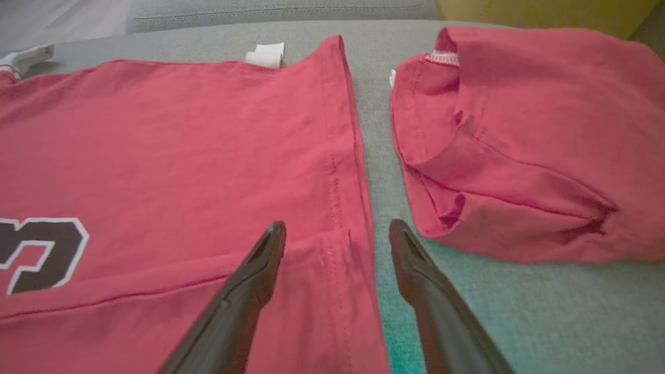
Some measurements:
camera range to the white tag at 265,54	21.4 cm
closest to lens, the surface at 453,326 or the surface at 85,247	The surface at 453,326
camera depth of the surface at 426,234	12.5 cm
